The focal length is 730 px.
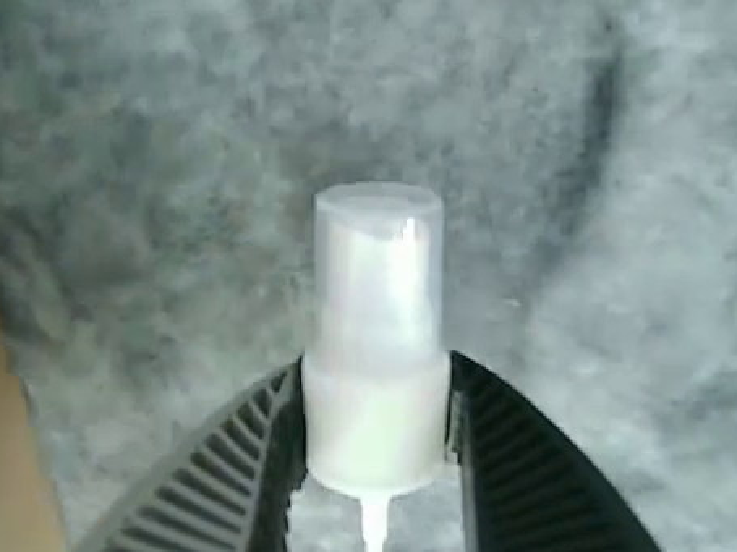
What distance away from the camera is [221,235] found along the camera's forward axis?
0.134 meters

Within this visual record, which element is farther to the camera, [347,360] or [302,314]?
[302,314]

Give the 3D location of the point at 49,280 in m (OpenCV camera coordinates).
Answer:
(-0.059, 0.001, 0.139)

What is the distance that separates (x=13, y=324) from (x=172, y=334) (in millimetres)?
30

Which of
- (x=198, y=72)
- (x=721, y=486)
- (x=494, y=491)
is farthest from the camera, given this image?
(x=721, y=486)

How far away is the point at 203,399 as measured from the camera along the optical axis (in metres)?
0.148

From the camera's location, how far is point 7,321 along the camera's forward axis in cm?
14.3

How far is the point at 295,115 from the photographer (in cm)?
12.5

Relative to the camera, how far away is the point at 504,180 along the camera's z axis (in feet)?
0.421

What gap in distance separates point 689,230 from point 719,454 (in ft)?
0.172

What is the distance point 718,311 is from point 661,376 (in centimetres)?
1.7

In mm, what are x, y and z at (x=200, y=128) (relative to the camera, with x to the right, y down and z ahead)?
(-29, -25, 127)

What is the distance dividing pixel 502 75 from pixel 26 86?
3.10 inches

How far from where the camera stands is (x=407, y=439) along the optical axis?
117mm

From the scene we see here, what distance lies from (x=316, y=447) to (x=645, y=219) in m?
0.071

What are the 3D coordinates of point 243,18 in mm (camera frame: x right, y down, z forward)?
(-20, -41, 120)

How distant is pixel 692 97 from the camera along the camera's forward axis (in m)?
0.121

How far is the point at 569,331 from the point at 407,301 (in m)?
0.044

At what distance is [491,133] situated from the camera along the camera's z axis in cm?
12.5

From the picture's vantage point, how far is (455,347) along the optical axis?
0.465 feet

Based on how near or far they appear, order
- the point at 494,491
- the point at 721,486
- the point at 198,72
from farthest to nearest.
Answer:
the point at 721,486
the point at 198,72
the point at 494,491

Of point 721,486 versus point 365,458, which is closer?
point 365,458
